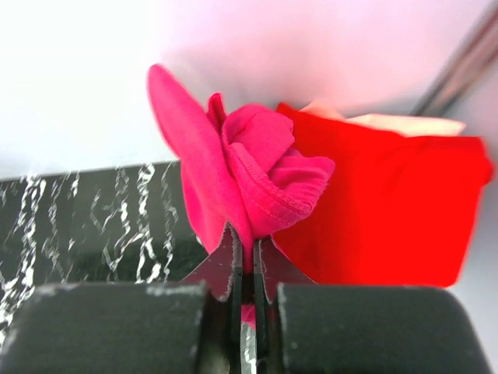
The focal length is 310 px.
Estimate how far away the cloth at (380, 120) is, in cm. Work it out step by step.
Actual span: about 18.1 cm
Edges: (302, 109), (461, 132)
Apparent span = sqrt((461 - 302)^2 + (132 - 109)^2) = 161 px
Depth = focal length * actual span / apparent span = 310 * 18.1 / 161 = 34.9 cm
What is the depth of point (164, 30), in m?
0.260
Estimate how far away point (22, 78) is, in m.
0.305
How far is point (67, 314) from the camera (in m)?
0.032
